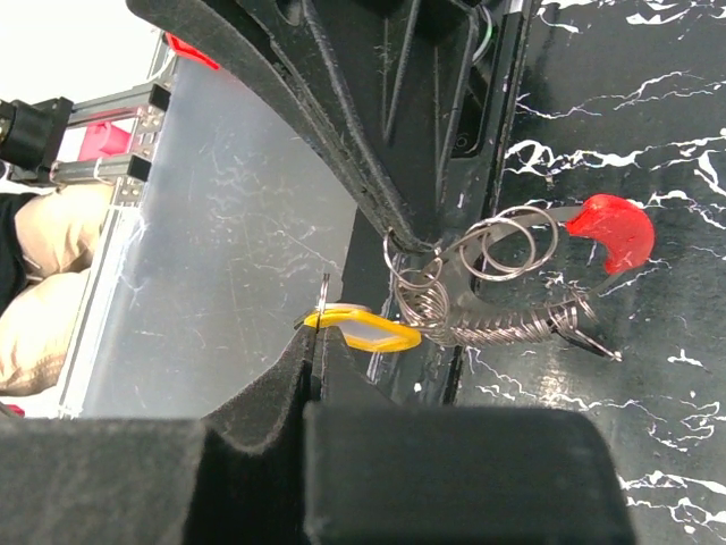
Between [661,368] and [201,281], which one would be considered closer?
[661,368]

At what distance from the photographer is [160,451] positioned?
31 millimetres

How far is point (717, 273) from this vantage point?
0.291 metres

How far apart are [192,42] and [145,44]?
747mm

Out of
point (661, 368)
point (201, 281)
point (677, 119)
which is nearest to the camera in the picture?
point (661, 368)

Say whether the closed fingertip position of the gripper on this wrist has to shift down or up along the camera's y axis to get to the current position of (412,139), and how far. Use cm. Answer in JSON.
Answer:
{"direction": "up", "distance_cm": 6.1}

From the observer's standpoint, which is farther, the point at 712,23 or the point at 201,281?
the point at 201,281

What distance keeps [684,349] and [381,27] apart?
0.257 metres

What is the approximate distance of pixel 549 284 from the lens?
1.123 feet

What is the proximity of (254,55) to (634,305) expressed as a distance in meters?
0.273

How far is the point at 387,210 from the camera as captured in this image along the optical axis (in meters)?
0.149

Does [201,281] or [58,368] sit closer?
[201,281]

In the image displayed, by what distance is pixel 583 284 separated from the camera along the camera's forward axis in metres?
0.330

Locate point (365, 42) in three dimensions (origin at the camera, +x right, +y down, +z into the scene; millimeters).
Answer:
(1, -70, 150)

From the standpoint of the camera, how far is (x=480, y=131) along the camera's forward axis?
39.5 centimetres

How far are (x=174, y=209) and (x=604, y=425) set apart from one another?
0.537m

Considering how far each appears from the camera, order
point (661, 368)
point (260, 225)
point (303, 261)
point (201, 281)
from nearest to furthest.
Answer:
point (661, 368) < point (303, 261) < point (260, 225) < point (201, 281)

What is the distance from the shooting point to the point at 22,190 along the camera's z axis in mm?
906

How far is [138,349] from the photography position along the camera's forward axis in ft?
1.960

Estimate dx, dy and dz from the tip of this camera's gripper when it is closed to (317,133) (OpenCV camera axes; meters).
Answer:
(-0.001, -0.062, 0.004)

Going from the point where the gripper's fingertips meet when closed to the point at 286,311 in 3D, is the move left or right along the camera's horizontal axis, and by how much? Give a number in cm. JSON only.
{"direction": "left", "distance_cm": 6.0}

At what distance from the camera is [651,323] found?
303mm

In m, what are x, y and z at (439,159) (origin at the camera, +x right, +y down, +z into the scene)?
(0.024, -0.036, 0.159)

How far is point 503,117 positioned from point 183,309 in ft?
1.310

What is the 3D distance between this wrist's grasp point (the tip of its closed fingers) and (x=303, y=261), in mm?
329

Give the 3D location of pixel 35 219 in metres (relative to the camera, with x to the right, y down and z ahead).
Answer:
(-0.569, -0.092, 0.827)

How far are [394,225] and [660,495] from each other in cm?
24.8
